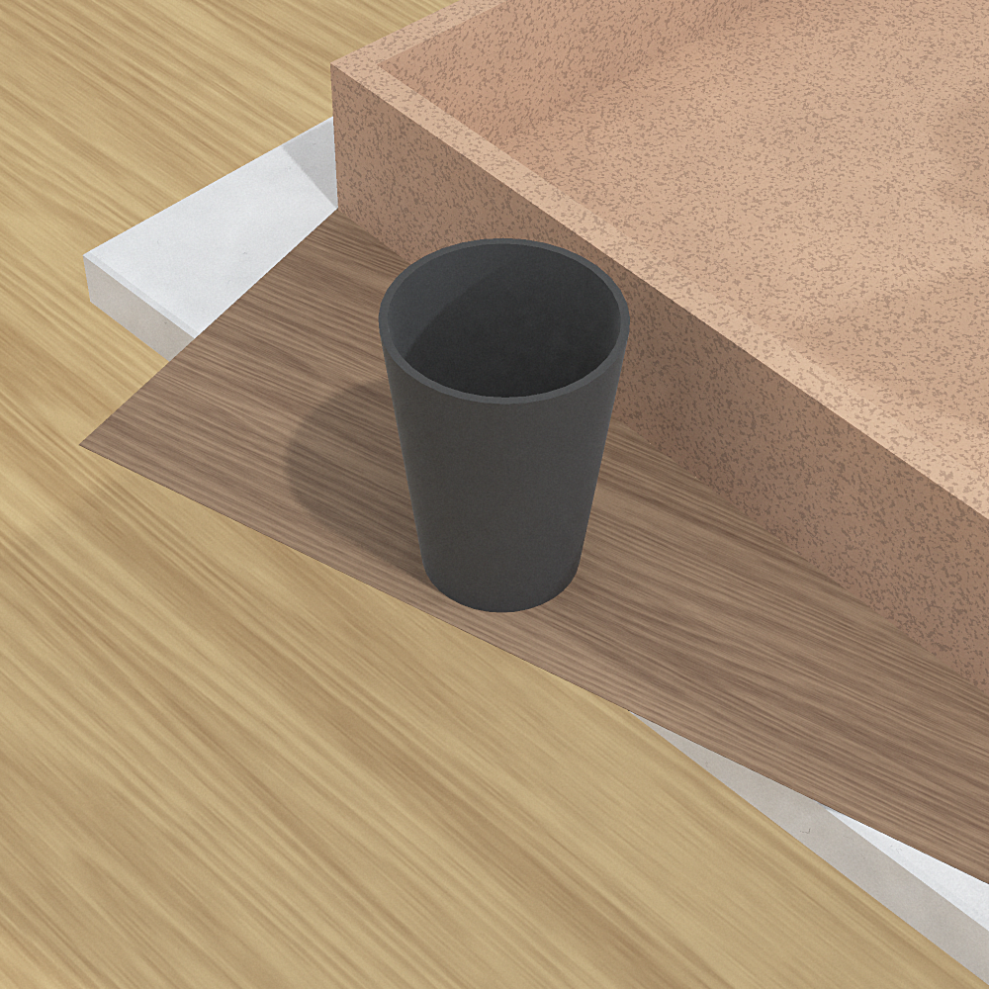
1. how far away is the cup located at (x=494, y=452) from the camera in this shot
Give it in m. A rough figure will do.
0.7
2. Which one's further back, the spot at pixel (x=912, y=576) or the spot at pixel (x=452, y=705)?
spot at pixel (x=452, y=705)
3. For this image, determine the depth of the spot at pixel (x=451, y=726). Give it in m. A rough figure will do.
1.6
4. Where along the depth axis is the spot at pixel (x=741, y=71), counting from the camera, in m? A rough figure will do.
1.0
